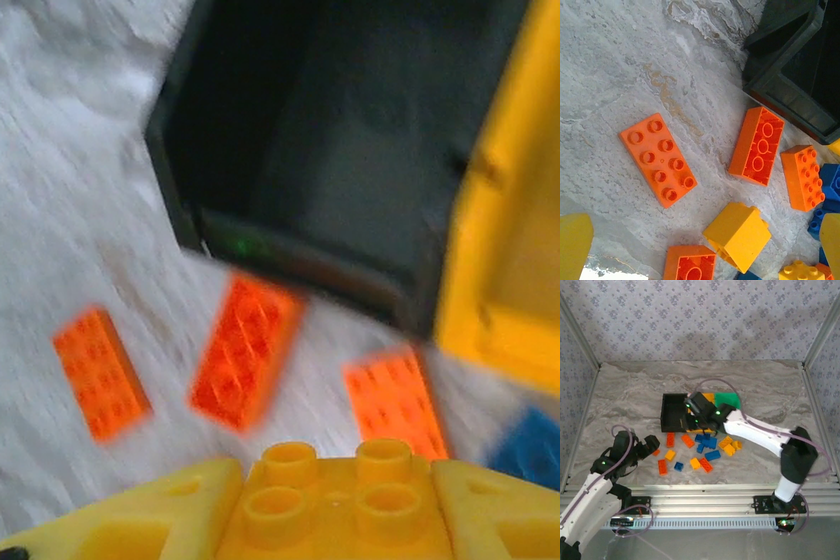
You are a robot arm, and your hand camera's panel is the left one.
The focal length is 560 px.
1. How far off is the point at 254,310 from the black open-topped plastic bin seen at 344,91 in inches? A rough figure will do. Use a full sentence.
Taking depth into account, the black open-topped plastic bin seen at 344,91 and the point at 254,310 are 4 inches apart.
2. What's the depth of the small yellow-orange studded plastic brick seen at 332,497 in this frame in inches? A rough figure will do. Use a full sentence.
Seen from the camera, the small yellow-orange studded plastic brick seen at 332,497 lies at a depth of 3 inches.
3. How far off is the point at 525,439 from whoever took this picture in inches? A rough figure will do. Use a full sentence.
The estimated depth of the point at 525,439 from the camera is 8 inches.
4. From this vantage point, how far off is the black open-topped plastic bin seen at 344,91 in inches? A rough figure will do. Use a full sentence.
By my estimate, the black open-topped plastic bin seen at 344,91 is 10 inches from the camera.
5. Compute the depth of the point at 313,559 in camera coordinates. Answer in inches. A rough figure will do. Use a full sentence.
By my estimate, the point at 313,559 is 3 inches from the camera.
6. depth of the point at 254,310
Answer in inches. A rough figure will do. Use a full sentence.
The range from the camera to the point at 254,310 is 10 inches.
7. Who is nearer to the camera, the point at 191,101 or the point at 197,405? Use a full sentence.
Of the point at 191,101 and the point at 197,405, the camera is closer to the point at 191,101.
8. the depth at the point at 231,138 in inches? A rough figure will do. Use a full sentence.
By my estimate, the point at 231,138 is 10 inches from the camera.
